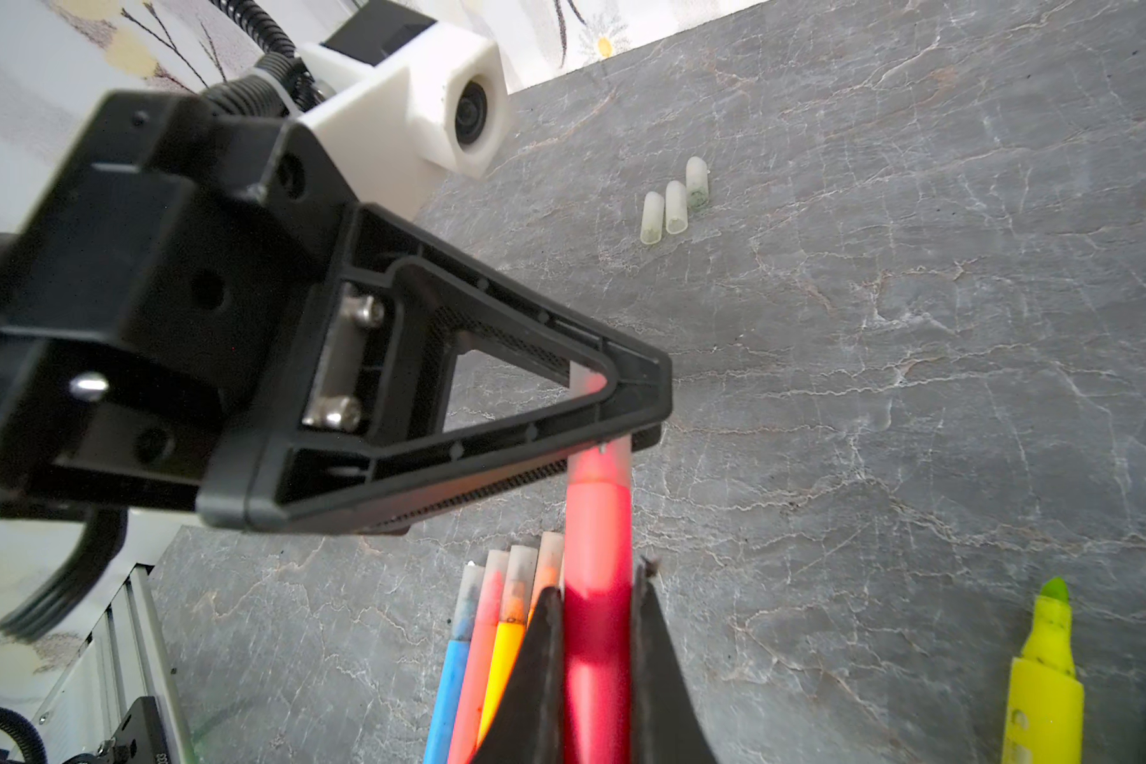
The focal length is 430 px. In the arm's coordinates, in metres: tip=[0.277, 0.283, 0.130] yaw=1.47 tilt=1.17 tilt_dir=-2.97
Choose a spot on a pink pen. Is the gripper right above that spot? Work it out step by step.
Pink pen: pixel (598, 529)
Going straight down, the gripper lands at: (741, 653)
Gap right in the image: about 0.011 m (as if seen from straight overhead; perspective puts the point's pixel left of the landing spot)
Gap up in the image: about 0.012 m
Image right, in the arm's axes = (cos(yaw), sin(yaw)) = (cos(1.47), sin(1.47)) = (0.101, 0.995)
Image up, in the arm's axes = (-sin(yaw), cos(yaw)) = (-0.995, 0.101)
Move = gap right * image right + gap up * image up = 0.011 * (0.101, 0.995) + 0.012 * (-0.995, 0.101) = (-0.011, 0.012) m
New position = tip + move = (0.277, 0.283) + (-0.011, 0.012) = (0.266, 0.295) m
Length of the move = sqrt((-0.011)^2 + 0.012^2) = 0.016 m
Lined up (within 0.02 m)? 0.016 < 0.02, so yes
